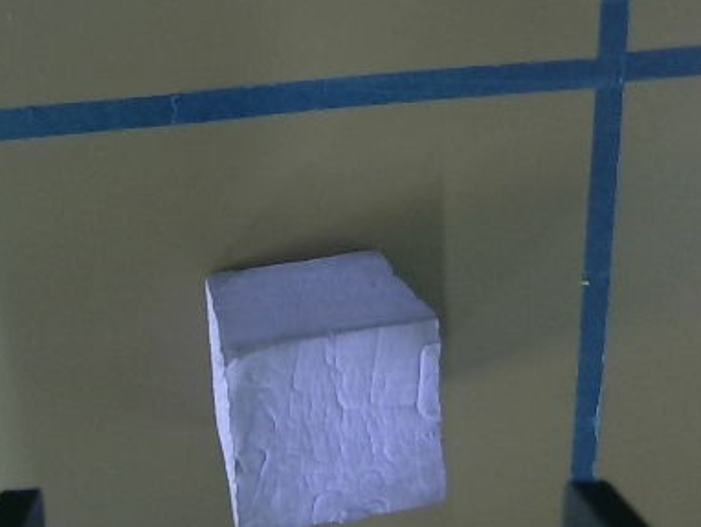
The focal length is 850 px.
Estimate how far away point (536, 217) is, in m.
0.286
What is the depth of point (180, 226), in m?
0.274
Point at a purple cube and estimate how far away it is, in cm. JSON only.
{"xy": [331, 392], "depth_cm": 23.1}
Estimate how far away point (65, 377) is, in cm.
28.5
